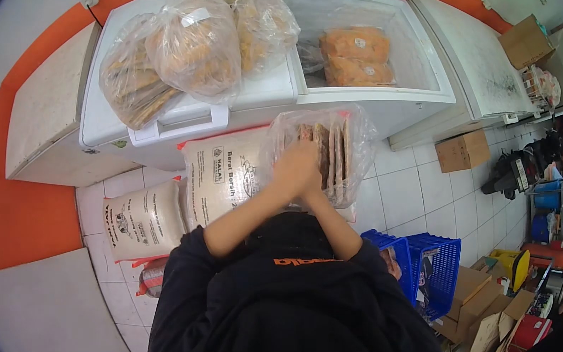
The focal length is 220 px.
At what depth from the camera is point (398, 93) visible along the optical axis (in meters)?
0.675

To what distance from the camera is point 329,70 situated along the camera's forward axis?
1.009 m

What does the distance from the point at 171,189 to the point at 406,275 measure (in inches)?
57.01

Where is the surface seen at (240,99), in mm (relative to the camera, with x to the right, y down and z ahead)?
(-103, -190, 513)

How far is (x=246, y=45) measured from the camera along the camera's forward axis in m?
0.460

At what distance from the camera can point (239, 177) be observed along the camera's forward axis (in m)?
0.653

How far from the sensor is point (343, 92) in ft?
2.123

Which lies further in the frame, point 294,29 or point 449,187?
point 449,187

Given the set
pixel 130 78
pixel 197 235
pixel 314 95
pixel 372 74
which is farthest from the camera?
pixel 372 74

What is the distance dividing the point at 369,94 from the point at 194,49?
1.886 feet

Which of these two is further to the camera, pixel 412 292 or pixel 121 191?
pixel 121 191

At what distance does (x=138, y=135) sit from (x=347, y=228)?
58.3 cm

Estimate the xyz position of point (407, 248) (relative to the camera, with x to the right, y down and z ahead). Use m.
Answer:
(0.722, 0.416, 1.056)

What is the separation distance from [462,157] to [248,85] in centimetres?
158.4

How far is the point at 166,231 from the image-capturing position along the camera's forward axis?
0.892m

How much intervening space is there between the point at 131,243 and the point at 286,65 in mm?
1049

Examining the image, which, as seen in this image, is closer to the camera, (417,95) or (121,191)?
(417,95)

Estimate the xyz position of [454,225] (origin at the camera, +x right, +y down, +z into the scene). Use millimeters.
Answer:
(1569, 450, 1481)

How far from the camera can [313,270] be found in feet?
0.830

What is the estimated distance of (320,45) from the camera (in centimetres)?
105.6

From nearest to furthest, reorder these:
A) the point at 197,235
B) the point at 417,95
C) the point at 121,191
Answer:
1. the point at 197,235
2. the point at 417,95
3. the point at 121,191

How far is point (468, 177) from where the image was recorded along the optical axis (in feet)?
4.946

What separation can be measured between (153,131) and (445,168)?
1.965m
